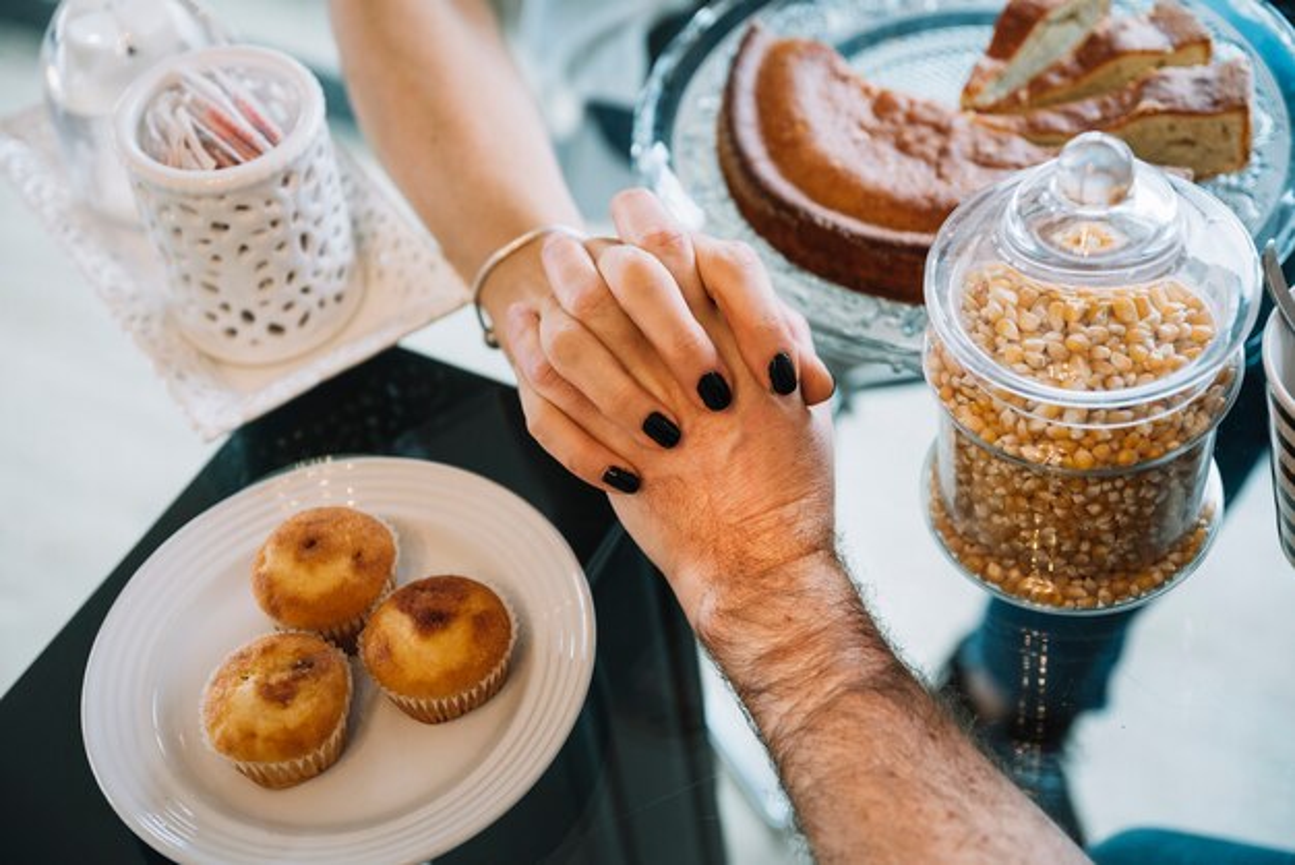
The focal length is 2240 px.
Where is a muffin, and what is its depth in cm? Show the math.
Position in the image: (439, 646)
Edges: (369, 673), (514, 619)
Apparent size = √((514 − 369)² + (673 − 619)²) = 155 px
True size ≈ 6.0 cm
Distance = focal length × true size / apparent size = 2240 × 6.0 / 155 = 86.7 cm
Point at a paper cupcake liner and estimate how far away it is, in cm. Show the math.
Position in the image: (300, 764)
Edges: (253, 779), (354, 692)
Apparent size = √((354 − 253)² + (779 − 692)²) = 133 px
True size ≈ 5.2 cm
Distance = focal length × true size / apparent size = 2240 × 5.2 / 133 = 87.6 cm
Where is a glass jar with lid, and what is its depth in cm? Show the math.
Position in the image: (1082, 377)
Edges: (1058, 605), (1111, 137)
Apparent size = √((1111 − 1058)² + (605 − 137)²) = 471 px
True size ≈ 17.5 cm
Distance = focal length × true size / apparent size = 2240 × 17.5 / 471 = 83.2 cm
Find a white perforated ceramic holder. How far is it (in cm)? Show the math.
Position in the image: (249, 222)
Edges: (199, 52), (286, 359)
Apparent size = √((286 − 199)² + (359 − 52)²) = 319 px
True size ≈ 14.0 cm
Distance = focal length × true size / apparent size = 2240 × 14.0 / 319 = 98.3 cm
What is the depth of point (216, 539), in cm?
94.1
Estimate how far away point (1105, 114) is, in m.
1.06
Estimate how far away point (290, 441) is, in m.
1.02
